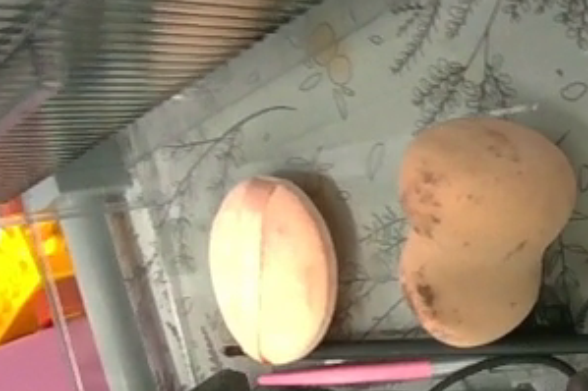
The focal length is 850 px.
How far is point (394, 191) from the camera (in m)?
0.25
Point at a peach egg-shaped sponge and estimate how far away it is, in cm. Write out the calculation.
Pixel: (272, 262)
Edges: (251, 180), (296, 357)
Size in pixels = √((296 - 251)² + (357 - 180)²) = 183 px
Actual size ≈ 5.6 cm
Distance = focal length · actual size / size in pixels = 850 · 5.6 / 183 = 26.0 cm
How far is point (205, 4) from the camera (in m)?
0.16
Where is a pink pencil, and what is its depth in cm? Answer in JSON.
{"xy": [352, 374], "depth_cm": 26.1}
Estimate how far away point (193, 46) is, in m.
0.18
